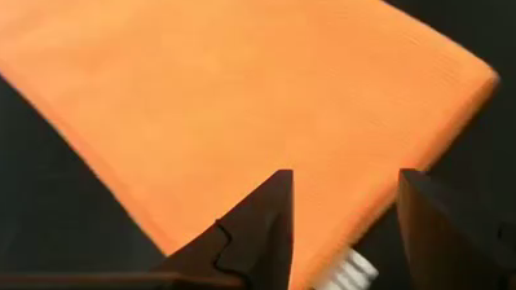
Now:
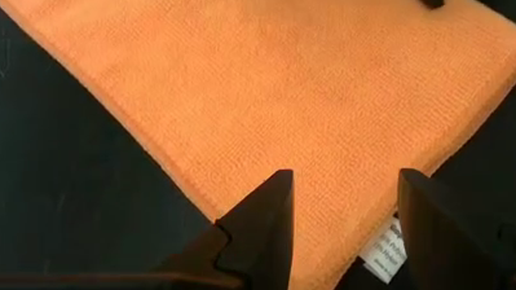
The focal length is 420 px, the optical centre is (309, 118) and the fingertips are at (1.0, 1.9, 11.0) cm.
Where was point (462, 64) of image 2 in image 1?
[424, 86]
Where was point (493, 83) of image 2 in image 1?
[455, 105]
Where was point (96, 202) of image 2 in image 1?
[46, 232]
